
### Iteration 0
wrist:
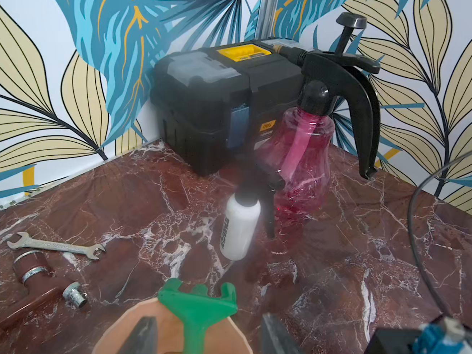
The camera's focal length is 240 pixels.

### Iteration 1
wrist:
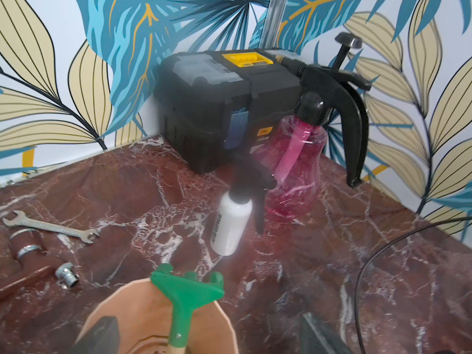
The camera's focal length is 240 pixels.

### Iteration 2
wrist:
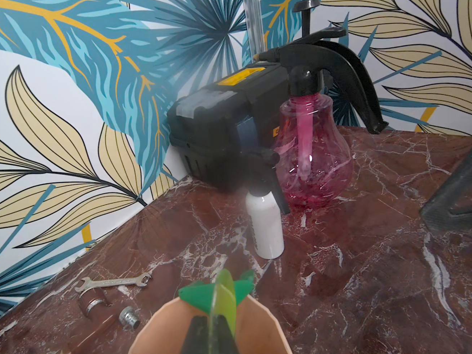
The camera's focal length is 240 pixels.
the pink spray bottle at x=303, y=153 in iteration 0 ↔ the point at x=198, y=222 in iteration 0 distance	210 mm
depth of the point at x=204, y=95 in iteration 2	553 mm
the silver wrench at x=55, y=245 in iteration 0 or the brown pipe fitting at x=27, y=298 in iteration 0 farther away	the silver wrench
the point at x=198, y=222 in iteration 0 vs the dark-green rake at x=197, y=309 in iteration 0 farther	the point at x=198, y=222 in iteration 0
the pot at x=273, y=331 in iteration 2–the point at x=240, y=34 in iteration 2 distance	776 mm
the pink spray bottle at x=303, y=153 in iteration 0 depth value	399 mm
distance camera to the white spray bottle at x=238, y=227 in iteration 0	342 mm
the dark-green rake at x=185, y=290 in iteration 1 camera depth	222 mm
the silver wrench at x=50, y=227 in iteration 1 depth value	351 mm
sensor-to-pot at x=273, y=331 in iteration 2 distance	196 mm
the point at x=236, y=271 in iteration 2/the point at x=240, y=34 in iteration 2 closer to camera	the point at x=236, y=271 in iteration 2
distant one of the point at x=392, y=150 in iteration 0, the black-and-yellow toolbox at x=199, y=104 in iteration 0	the point at x=392, y=150 in iteration 0
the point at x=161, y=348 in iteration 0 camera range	252 mm
